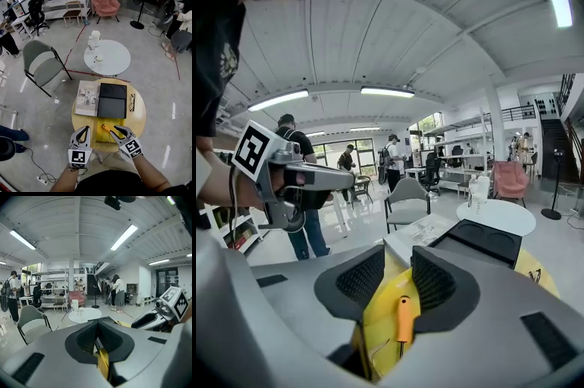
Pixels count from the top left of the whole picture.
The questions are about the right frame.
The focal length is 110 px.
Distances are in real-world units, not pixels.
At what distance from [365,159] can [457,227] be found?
19.702ft

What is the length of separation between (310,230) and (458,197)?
2.649m

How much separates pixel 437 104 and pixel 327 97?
3.210 m

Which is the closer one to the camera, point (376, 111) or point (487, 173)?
point (487, 173)

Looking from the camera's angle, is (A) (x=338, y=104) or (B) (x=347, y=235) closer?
(B) (x=347, y=235)

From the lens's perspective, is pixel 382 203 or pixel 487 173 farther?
pixel 382 203

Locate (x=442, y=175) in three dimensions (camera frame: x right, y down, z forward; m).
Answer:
(1.985, -0.700, 4.046)

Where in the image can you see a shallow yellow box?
(376, 314)

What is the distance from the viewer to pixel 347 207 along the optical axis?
327.4cm

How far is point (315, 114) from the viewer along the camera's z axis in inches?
114.34

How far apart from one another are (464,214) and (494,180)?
261.4 cm

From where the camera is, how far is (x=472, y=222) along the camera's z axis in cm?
31.2

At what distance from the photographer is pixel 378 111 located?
3566 millimetres

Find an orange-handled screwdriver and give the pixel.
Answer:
(403, 319)

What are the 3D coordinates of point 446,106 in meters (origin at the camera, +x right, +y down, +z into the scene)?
(1.778, -2.828, 2.889)

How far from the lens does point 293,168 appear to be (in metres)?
0.130

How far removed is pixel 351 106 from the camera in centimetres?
286.3

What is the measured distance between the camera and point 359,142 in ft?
18.145

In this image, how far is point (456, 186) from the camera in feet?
9.652
